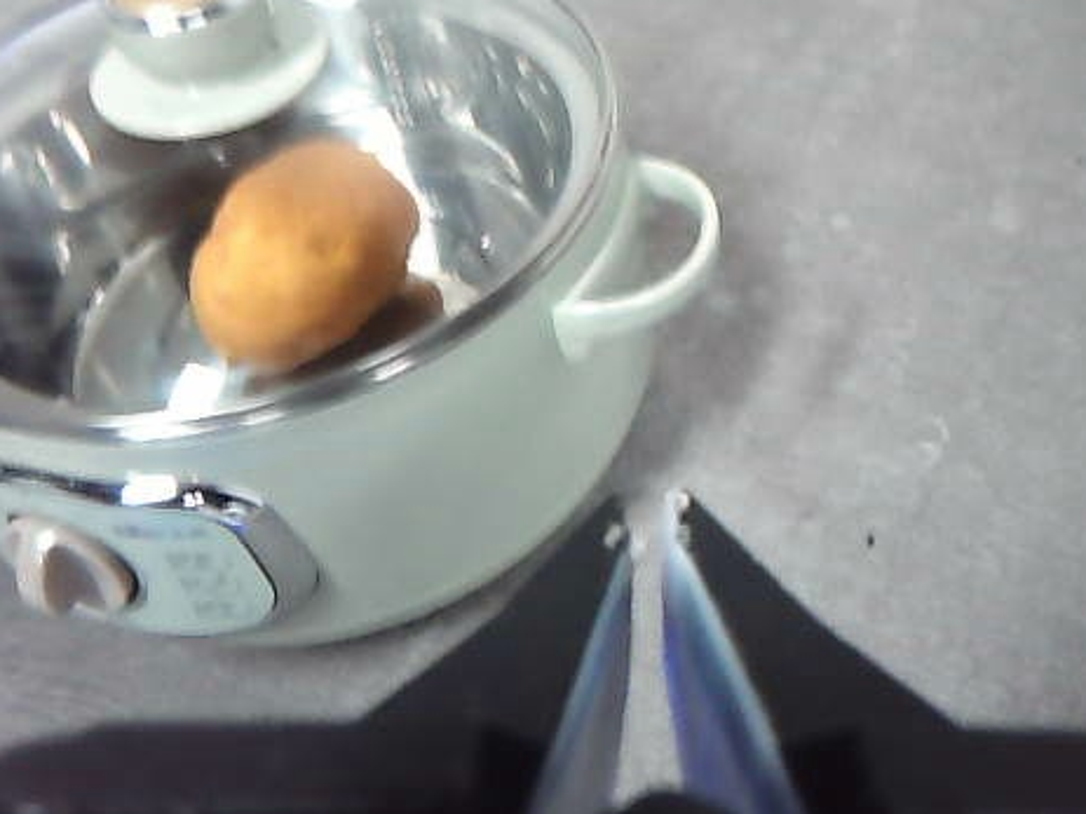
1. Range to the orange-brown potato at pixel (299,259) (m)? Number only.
0.35
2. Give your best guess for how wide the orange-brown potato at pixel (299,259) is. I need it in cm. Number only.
9
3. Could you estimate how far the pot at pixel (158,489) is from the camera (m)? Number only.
0.28
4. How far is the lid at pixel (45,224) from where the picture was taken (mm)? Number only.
378
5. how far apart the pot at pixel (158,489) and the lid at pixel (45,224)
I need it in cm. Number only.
15
